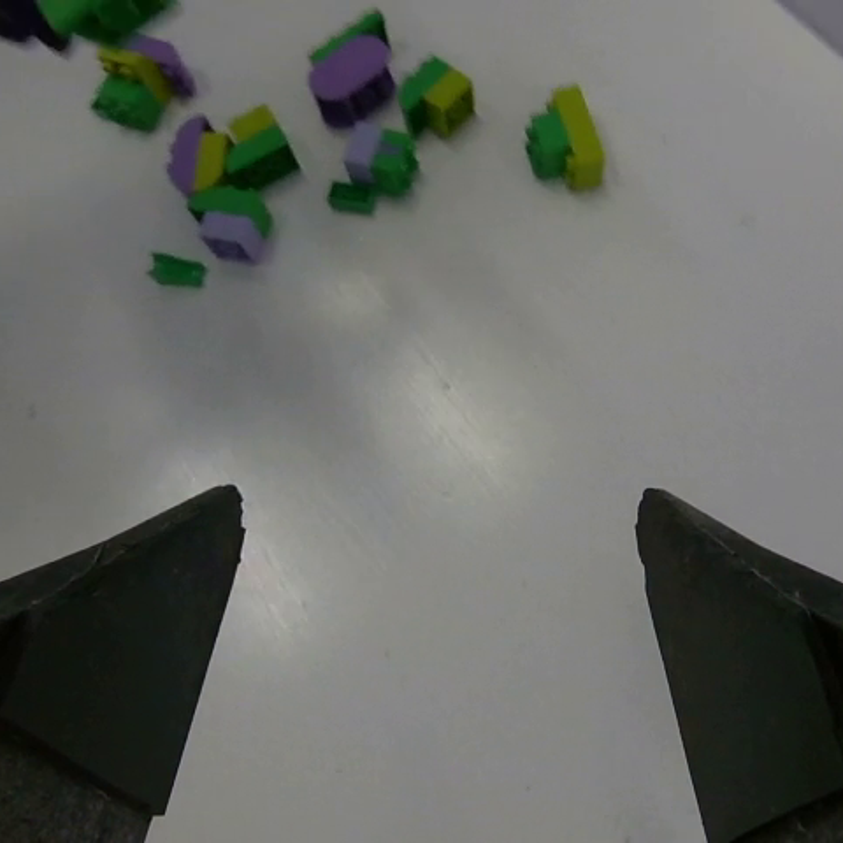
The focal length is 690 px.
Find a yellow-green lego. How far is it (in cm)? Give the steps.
Pixel: (255, 122)
Endpoints: (231, 133), (272, 112)
Apparent span = √((272 - 231)² + (133 - 112)²) = 46 px
Physical span ≈ 3.2 cm
Depth = focal length · physical span / apparent span = 690 · 3.2 / 46 = 48.0 cm
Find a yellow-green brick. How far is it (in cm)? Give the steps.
Pixel: (585, 150)
Endpoints: (569, 88), (589, 188)
Apparent span = √((589 - 569)² + (188 - 88)²) = 102 px
Physical span ≈ 6.8 cm
Depth = focal length · physical span / apparent span = 690 · 6.8 / 102 = 46.0 cm
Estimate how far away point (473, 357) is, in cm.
45.0
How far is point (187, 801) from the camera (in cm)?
38.8
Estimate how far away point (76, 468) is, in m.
0.450
